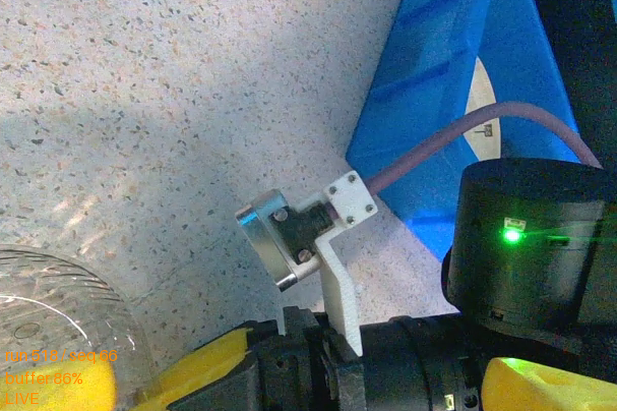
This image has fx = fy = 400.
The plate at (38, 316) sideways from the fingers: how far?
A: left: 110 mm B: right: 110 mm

A

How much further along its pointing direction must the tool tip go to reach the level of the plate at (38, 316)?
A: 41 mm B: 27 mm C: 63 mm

C

